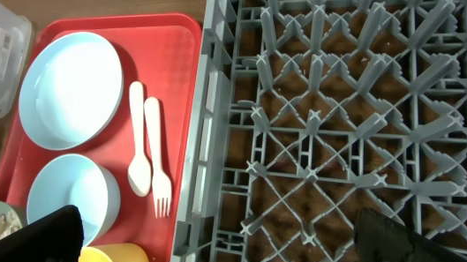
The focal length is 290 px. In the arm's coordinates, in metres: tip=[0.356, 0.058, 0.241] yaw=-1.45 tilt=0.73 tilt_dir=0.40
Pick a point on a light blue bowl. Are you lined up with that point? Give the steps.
Light blue bowl: pixel (74, 182)
Where the gripper would land if it went straight down: (269, 201)
Gap right in the image ≈ -0.262 m
Gap up in the image ≈ 0.020 m
Image right, in the arm's axes = (cos(yaw), sin(yaw)) = (cos(-1.45), sin(-1.45)) = (0.121, -0.993)
Image up, in the arm's axes = (-sin(yaw), cos(yaw)) = (0.993, 0.121)
Move = gap right × image right + gap up × image up = -0.262 × (0.121, -0.993) + 0.020 × (0.993, 0.121) = (-0.012, 0.263) m
Goal = tip + move = (0.356, 0.058) + (-0.012, 0.263) = (0.344, 0.321) m
Length of the move = √((-0.012)² + 0.263²) = 0.263 m
Lined up (within 0.02 m)? 0.263 ≥ 0.02, so no
